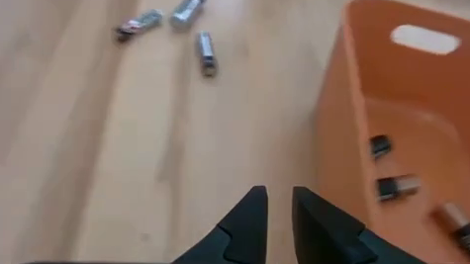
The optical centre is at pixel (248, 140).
Q: Using a camera-centered coordinate system with x right, y down, z forward, where is the silver-and-black battery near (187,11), in cm?
A: (-5.4, -11.2, 27.6)
